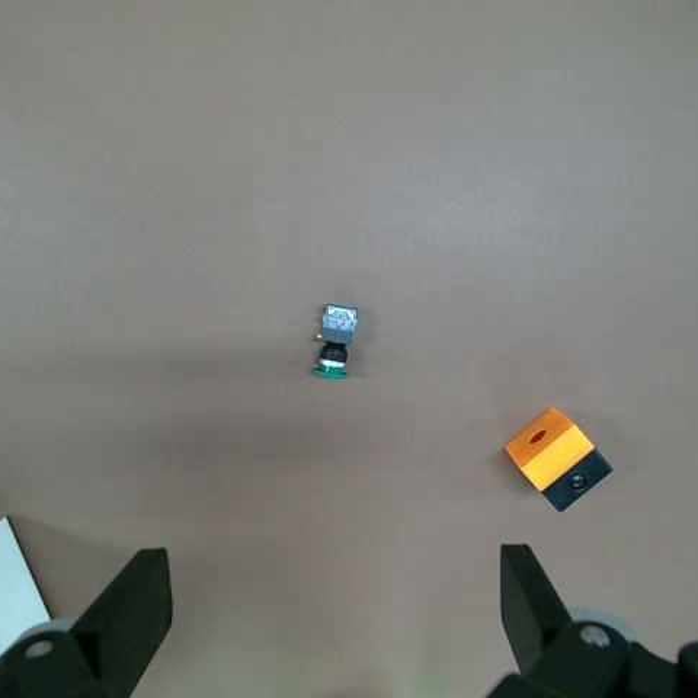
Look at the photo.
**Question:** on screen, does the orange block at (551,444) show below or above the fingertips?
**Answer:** Above.

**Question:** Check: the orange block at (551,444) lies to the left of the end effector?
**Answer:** No.

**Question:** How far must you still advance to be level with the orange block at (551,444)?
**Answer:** Approx. 0.394 m.

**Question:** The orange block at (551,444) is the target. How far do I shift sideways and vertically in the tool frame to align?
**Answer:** Right 0.195 m, down 0.080 m.

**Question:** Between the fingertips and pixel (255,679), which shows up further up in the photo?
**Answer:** The fingertips.

